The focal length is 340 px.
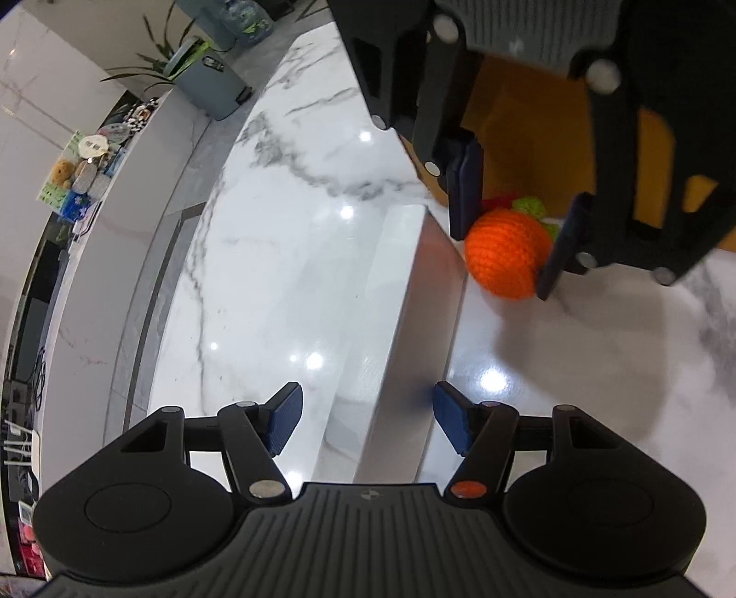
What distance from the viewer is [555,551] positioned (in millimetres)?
40

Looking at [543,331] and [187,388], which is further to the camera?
[187,388]

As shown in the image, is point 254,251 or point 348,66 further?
point 348,66

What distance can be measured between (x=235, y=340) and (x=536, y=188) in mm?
220

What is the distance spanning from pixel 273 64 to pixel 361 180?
1.635 m

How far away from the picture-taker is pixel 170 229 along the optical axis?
3.818ft

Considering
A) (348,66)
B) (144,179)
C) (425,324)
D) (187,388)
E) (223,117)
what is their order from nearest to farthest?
(425,324) → (187,388) → (348,66) → (144,179) → (223,117)

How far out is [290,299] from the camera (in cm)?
23.0

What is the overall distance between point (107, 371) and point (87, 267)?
403mm

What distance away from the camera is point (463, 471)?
0.221ft

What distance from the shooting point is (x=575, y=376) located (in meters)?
0.140

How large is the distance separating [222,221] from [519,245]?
0.274 m

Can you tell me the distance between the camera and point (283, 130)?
0.312 meters

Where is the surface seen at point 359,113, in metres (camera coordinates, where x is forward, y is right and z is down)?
(0.266, -0.007, -0.171)

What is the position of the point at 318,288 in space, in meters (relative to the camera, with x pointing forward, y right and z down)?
(0.223, -0.032, -0.014)

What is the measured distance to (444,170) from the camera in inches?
4.88

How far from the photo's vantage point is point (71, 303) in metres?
0.905

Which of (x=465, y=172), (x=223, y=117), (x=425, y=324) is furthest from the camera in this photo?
(x=223, y=117)

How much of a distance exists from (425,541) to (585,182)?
156mm

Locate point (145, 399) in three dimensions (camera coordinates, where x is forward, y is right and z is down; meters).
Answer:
(0.919, -0.716, 0.284)

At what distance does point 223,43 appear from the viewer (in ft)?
5.154

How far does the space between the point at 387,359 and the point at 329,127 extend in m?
0.243

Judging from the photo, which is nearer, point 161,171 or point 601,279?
point 601,279
